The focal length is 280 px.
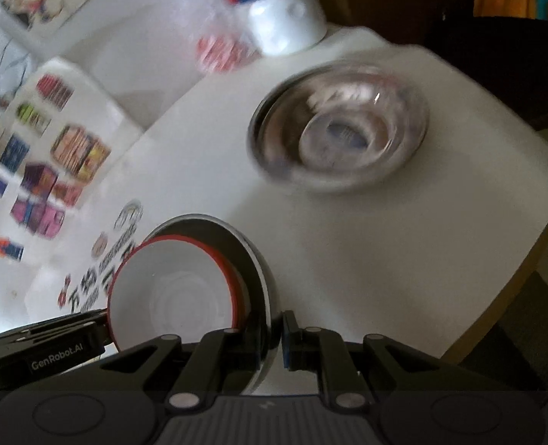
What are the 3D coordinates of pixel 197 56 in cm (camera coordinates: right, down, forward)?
(-12.1, -27.3, 38.9)

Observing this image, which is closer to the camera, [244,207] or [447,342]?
[447,342]

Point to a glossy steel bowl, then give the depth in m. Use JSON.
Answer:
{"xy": [339, 131], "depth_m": 0.218}

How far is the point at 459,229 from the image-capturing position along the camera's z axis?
0.533 feet

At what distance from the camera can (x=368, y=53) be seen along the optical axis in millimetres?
248

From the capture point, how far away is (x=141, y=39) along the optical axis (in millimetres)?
321

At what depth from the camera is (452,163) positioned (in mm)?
177

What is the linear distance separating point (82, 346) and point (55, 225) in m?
0.353

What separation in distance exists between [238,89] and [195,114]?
0.066 m

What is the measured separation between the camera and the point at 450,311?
148 mm

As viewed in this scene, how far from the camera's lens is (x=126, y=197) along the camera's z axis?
351 millimetres

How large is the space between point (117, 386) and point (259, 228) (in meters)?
0.190

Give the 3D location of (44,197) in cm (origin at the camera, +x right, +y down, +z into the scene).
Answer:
(-39.0, -5.5, 36.4)

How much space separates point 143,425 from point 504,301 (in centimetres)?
20.1

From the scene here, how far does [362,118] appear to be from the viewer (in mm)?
213

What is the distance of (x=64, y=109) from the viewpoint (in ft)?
1.025

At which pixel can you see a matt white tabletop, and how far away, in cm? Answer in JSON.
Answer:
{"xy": [399, 252], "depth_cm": 17.7}

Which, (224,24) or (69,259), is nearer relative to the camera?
(224,24)
